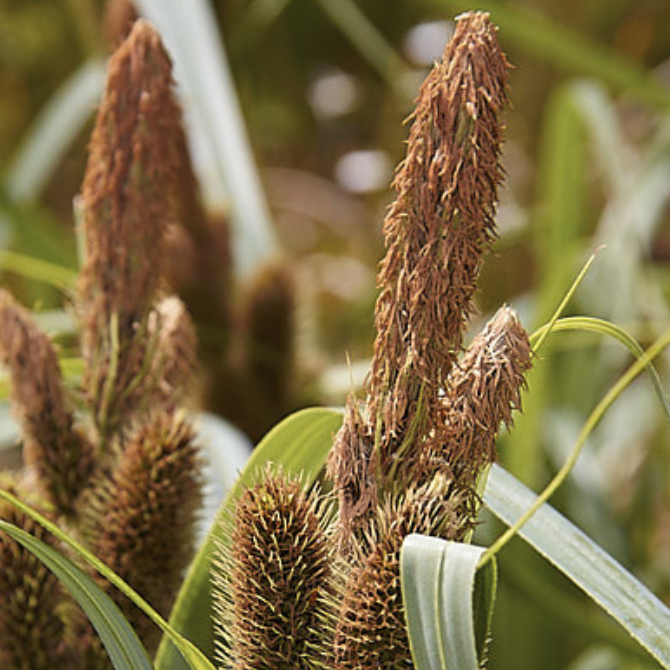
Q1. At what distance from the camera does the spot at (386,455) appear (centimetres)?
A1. 24.3 cm.

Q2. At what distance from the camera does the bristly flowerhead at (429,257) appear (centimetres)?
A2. 23.3 cm.

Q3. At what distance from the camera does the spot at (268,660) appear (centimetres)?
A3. 24.8 cm.

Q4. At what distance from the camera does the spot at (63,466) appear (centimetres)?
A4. 29.4 cm.

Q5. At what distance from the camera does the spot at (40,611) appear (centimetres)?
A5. 28.9 cm.

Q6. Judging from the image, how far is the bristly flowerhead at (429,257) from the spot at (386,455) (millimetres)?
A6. 26 mm.

